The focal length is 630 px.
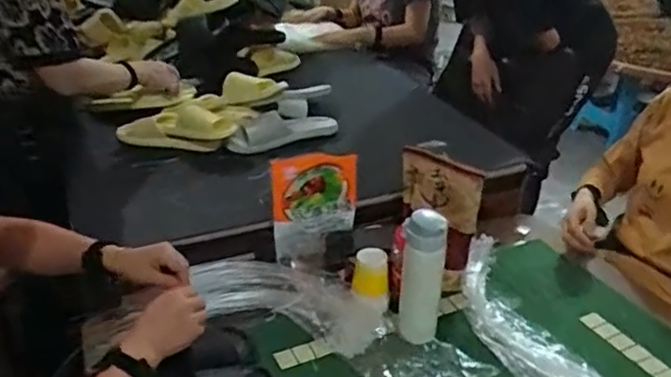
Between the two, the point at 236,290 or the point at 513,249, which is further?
the point at 513,249

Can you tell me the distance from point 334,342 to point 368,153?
81.5 centimetres

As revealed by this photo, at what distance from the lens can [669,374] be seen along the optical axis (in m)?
0.94

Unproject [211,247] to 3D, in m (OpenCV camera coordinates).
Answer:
(-0.227, 0.107, 1.145)

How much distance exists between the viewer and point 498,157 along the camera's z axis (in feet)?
5.96

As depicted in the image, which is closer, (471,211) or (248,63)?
(471,211)

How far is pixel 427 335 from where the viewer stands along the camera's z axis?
1.02 metres

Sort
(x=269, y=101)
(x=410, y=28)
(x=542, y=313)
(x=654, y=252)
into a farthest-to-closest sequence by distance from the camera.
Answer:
1. (x=410, y=28)
2. (x=269, y=101)
3. (x=654, y=252)
4. (x=542, y=313)

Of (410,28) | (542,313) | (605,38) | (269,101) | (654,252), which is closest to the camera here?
(542,313)

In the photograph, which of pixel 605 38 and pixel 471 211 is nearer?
pixel 471 211

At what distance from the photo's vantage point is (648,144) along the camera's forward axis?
48.61 inches

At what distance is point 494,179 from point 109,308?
2.493 feet

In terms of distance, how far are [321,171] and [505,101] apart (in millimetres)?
919

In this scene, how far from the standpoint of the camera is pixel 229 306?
41.54 inches

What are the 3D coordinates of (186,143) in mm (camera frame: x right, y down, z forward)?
(-326, -99, 1366)

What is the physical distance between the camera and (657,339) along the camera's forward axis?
106.2 centimetres

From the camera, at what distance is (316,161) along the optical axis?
1077mm

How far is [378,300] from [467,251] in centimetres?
17.9

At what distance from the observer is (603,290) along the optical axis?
1077 millimetres

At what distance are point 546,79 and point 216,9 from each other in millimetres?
971

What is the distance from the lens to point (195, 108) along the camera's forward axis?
4.459 ft

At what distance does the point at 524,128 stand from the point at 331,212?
3.120 feet

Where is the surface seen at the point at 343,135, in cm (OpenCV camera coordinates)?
(2.1, -13.9, 164.3)
